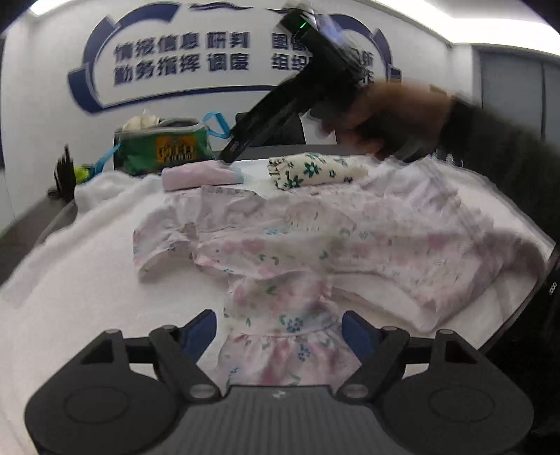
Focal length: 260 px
What distance is there between the pink roll at x=200, y=177 and the thing at x=70, y=280, in centimeters? Leave out the unit. Answer: 33.4
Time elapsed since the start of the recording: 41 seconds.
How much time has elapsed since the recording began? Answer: A total of 41 seconds has elapsed since the recording began.
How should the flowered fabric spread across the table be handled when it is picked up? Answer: It should be grasped gently by an edge and lifted slowly so that the thin fabric does not snag or crease further.
How long would the folded flowered cloth at x=315, y=172 be if I held it up to a ruler, in centimeters? Leave out the unit. Answer: 18.2
Can you measure the green bag at x=165, y=149 to the folded flowered cloth at x=315, y=172, in centimeters? Leave out the unit. Answer: 47.0
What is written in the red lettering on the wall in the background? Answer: The lettering on the wall is dark blue rather than red, and it consists of Chinese characters.
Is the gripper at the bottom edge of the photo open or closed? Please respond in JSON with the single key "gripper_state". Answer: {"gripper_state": "open"}
